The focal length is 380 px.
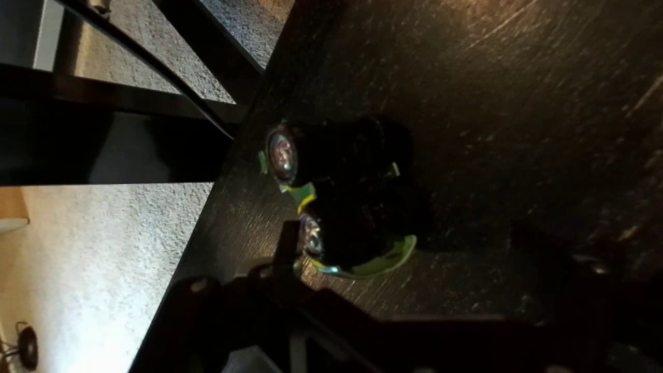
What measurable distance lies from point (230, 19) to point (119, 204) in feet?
2.41

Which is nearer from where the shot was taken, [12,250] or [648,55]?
[648,55]

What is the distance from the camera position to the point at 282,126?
0.16 meters

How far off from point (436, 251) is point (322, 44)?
0.457 feet

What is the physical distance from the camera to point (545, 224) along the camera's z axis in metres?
0.17

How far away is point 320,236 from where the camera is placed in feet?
0.52

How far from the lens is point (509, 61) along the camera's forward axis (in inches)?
6.71

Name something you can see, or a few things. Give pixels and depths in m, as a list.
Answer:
- dark table (492, 130): 0.177 m
- toy car (352, 156): 0.178 m

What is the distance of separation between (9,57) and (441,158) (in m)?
1.79

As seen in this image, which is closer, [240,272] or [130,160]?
[240,272]

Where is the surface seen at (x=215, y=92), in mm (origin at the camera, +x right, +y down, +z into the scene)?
(-298, -241, 951)

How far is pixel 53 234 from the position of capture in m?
1.60

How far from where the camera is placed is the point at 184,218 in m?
1.02

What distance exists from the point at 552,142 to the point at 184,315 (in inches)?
6.14

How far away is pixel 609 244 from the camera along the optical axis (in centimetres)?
15.3

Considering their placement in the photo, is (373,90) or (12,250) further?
(12,250)

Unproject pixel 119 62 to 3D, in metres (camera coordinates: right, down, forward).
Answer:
(-0.699, -0.413, 1.236)

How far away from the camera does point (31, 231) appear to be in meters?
1.76
